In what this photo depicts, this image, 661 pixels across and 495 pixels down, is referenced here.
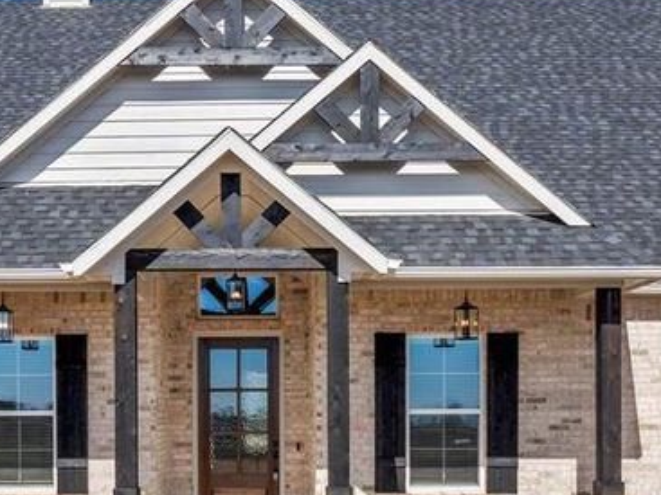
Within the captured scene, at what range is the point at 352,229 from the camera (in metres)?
11.3

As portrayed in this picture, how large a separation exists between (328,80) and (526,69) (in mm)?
5788

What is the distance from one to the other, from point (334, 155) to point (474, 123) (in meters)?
3.73

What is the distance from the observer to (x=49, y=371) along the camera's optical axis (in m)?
12.3

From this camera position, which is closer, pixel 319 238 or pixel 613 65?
pixel 319 238

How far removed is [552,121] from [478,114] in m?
1.06

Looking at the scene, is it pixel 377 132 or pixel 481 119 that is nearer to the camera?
pixel 377 132

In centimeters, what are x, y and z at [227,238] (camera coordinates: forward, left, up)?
(1119, 110, 9)

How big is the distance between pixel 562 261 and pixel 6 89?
29.4 feet

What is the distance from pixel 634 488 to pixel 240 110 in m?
6.84

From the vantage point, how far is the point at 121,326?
11.0m

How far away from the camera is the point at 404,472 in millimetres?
12591

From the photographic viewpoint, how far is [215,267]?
11.1 m

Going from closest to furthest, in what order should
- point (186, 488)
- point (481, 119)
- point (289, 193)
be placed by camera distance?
point (289, 193)
point (186, 488)
point (481, 119)

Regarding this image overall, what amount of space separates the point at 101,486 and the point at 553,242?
5.96m

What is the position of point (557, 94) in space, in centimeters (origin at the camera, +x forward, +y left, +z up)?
(1668, -338, 228)

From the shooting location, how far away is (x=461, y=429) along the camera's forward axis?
1282 centimetres

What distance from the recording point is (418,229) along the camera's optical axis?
41.5 ft

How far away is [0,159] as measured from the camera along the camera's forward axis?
41.4 ft

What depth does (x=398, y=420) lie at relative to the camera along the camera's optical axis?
1264 centimetres

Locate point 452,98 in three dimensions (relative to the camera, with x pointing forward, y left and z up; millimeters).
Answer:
(16397, -1799, 2213)

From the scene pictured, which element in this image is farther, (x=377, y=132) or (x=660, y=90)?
(x=660, y=90)

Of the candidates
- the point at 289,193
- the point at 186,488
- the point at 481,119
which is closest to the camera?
the point at 289,193
